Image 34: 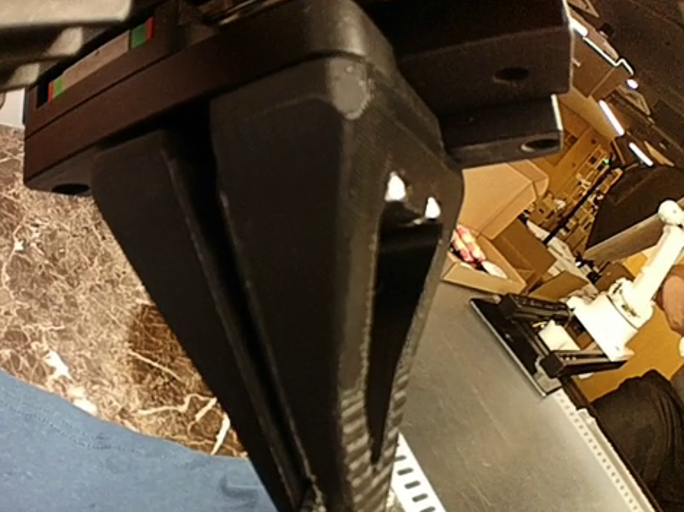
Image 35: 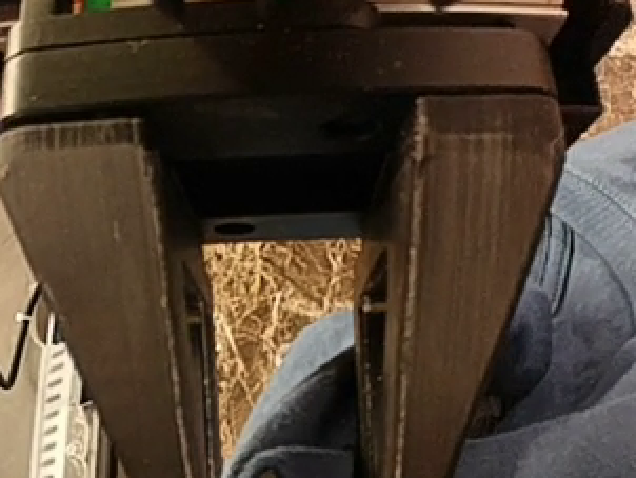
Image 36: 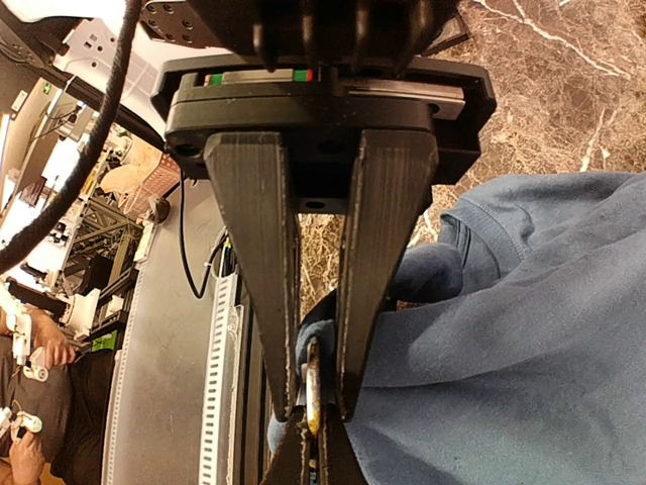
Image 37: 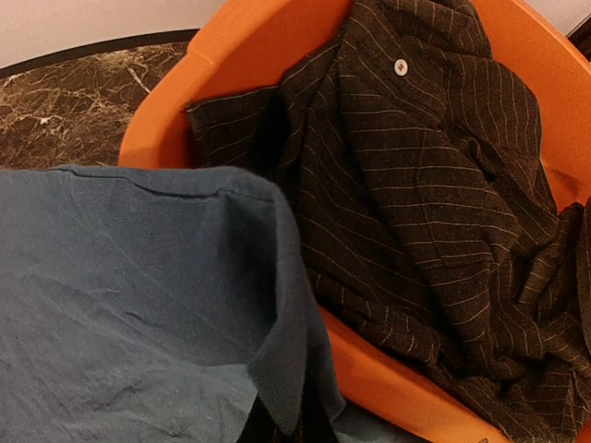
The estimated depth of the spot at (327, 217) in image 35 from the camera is 13 centimeters.
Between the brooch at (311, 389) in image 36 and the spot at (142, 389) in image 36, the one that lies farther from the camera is the spot at (142, 389) in image 36.
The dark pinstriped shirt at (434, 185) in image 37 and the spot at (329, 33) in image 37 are 11 centimeters apart.
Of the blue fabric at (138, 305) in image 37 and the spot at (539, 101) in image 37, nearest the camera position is the blue fabric at (138, 305) in image 37.
